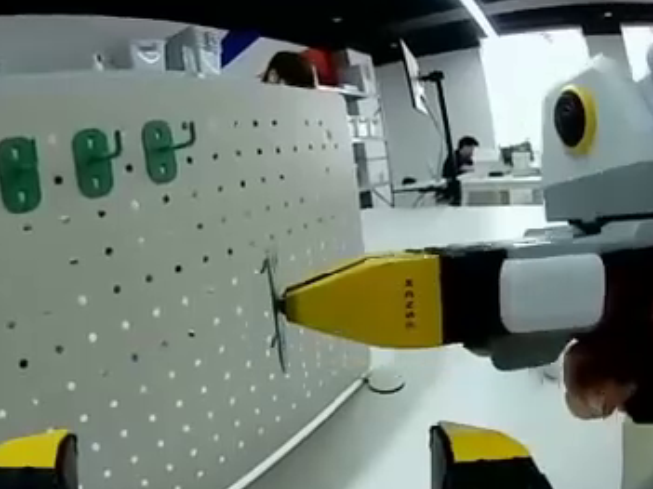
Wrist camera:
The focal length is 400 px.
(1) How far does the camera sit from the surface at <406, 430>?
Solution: 0.40 m
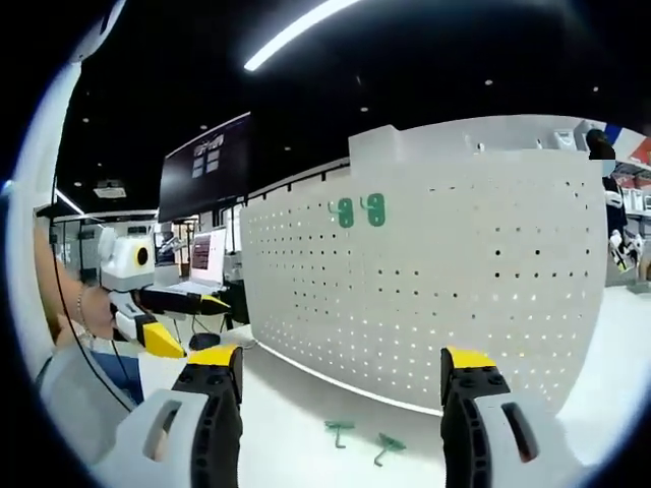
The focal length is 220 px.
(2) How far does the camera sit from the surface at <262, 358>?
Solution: 0.45 m
